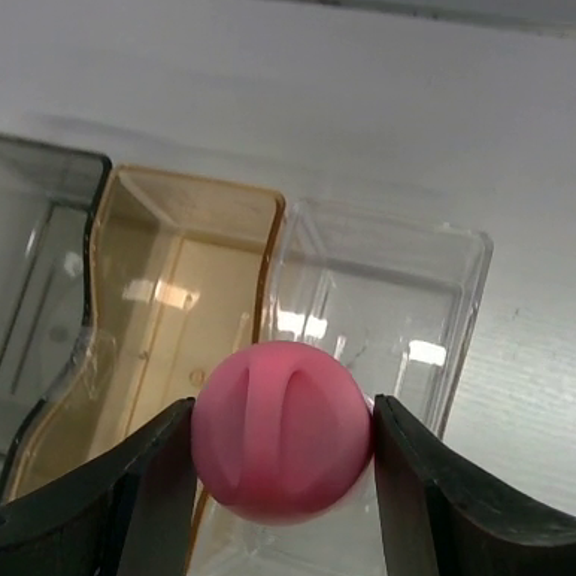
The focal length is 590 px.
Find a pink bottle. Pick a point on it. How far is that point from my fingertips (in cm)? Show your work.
Where the fingertips would meet: pixel (286, 410), depth: about 14.9 cm
Pink bottle: pixel (279, 420), depth: about 12.3 cm
Forward = object depth - fingertip depth = 12.3 - 14.9 = -2.6 cm
Right of the fingertips: about -0.1 cm
Down from the fingertips: about -0.1 cm
Straight-line distance = sqrt(forward^2 + right^2 + down^2) = sqrt((-2.6)^2 + (-0.1)^2 + (-0.1)^2) = 2.6 cm
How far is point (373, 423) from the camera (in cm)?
14.2
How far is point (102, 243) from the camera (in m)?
0.258
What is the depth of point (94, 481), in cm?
9.2
